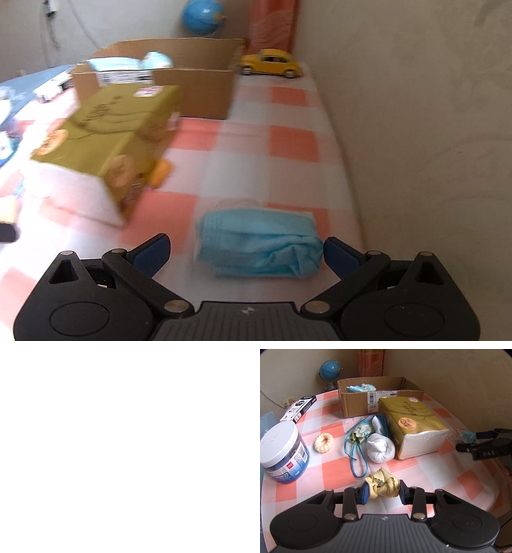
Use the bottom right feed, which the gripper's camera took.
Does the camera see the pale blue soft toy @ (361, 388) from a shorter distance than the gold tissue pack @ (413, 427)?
no
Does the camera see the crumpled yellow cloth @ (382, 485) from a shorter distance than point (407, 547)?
no
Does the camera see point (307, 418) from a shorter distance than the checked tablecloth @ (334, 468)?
no
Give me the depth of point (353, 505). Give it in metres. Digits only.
0.072
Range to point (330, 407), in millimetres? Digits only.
313
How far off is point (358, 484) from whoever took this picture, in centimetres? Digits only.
17.3
